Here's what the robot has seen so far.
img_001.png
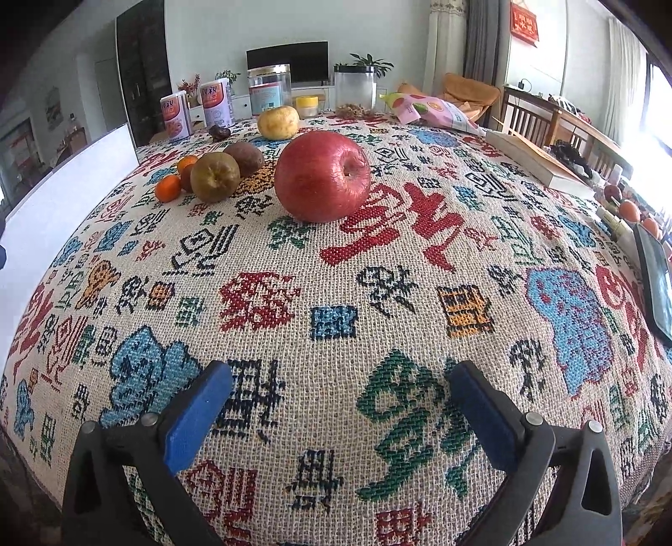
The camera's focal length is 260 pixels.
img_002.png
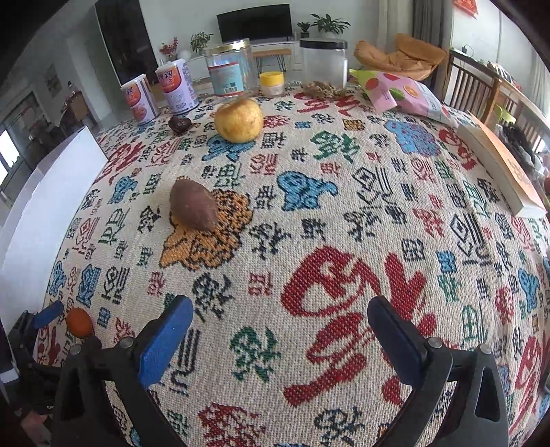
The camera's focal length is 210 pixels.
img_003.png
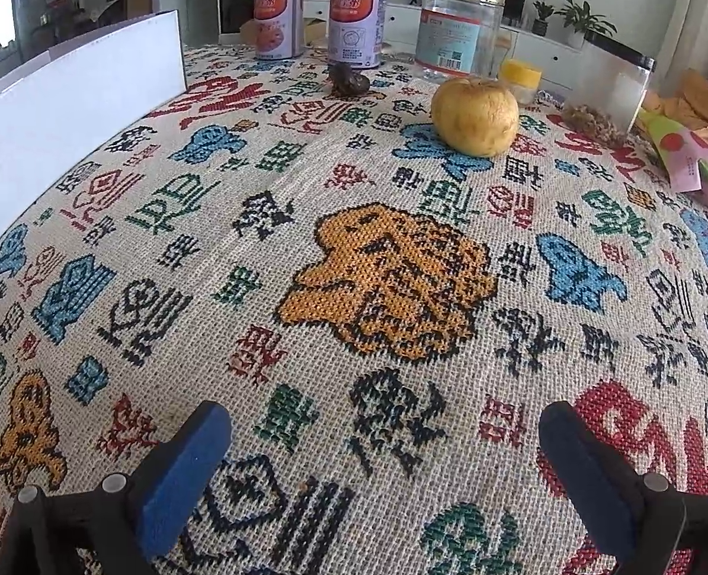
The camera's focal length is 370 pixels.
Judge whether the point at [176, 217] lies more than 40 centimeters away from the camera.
No.

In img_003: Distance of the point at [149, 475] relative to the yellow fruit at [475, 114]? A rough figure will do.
25 centimeters.

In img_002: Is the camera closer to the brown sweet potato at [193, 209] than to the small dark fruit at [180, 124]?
Yes.

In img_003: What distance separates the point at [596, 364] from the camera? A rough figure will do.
13 centimeters.

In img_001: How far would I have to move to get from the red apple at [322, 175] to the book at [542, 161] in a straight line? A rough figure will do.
37 centimeters.

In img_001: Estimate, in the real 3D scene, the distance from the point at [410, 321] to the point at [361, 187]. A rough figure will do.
10 centimeters.

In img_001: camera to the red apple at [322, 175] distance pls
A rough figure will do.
14 centimeters.

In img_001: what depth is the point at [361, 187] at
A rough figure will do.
17 centimeters.

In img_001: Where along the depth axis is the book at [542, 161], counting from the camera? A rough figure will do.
27 centimeters.

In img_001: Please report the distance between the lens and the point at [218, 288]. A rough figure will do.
15 centimeters.

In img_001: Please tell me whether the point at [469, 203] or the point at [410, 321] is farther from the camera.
The point at [469, 203].

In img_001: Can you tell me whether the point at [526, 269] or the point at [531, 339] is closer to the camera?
The point at [531, 339].

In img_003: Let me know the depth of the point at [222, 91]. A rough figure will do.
32 centimeters.

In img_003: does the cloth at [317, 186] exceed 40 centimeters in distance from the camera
No.

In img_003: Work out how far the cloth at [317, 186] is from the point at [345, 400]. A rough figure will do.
13 centimeters.

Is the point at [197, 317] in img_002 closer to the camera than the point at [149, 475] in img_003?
No.

